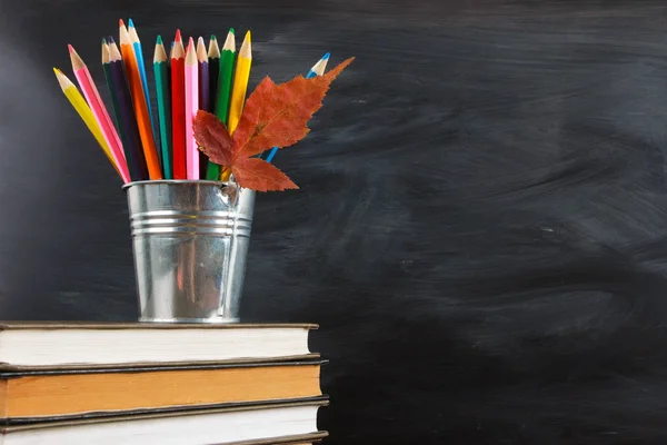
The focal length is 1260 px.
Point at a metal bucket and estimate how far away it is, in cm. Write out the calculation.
Pixel: (189, 248)
Edges: (187, 180), (192, 322)
Size in the image = √((192 − 187)² + (322 − 180)²) = 142 px
Real size ≈ 8.0 cm
Depth = focal length × real size / size in the image = 1260 × 8.0 / 142 = 71.0 cm
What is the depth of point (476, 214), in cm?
85.7
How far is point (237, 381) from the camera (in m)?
0.667
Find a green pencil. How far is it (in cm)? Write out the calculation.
Pixel: (224, 92)
Edges: (212, 179), (231, 28)
Size in the image = √((231 − 212)² + (179 − 28)²) = 152 px
Real size ≈ 8.9 cm
Depth = focal length × real size / size in the image = 1260 × 8.9 / 152 = 73.8 cm
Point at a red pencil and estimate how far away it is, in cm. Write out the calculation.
Pixel: (178, 107)
Edges: (178, 30), (179, 178)
Size in the image = √((179 − 178)² + (178 − 30)²) = 148 px
Real size ≈ 8.5 cm
Depth = focal length × real size / size in the image = 1260 × 8.5 / 148 = 72.4 cm
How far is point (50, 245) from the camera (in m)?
0.848
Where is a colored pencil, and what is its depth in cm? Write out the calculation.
Pixel: (139, 105)
Edges: (120, 20), (156, 178)
Size in the image = √((156 − 120)² + (178 − 20)²) = 162 px
Real size ≈ 9.3 cm
Depth = focal length × real size / size in the image = 1260 × 9.3 / 162 = 72.3 cm
